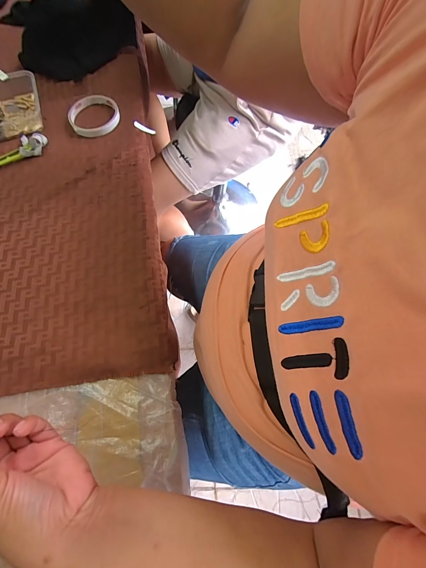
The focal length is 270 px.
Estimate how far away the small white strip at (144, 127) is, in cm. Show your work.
Edge pixels: (133, 122), (155, 134)
Real size ≈ 4.4 cm
Apparent size = √((155 - 133)² + (134 - 122)²) = 25 px
Distance from the camera = focal length · real size / apparent size = 270 · 4.4 / 25 = 47.5 cm
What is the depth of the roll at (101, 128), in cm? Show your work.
Edge pixels: (67, 116), (120, 116)
Real size ≈ 9.1 cm
Apparent size = 120 - 67 = 53 px
Distance from the camera = focal length · real size / apparent size = 270 · 9.1 / 53 = 46.4 cm
